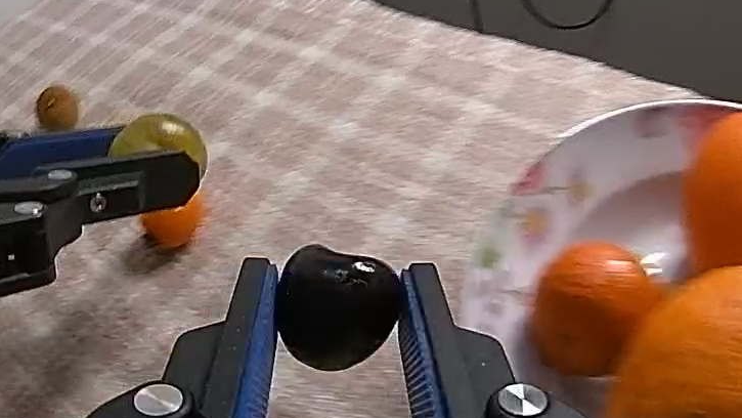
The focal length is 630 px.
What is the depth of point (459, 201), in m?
0.250
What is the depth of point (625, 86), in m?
0.284
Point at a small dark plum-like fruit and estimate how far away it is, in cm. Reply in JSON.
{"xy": [338, 309], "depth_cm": 10.9}
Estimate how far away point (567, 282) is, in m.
0.161
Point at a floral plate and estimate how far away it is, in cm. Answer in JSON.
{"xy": [512, 212], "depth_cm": 20.1}
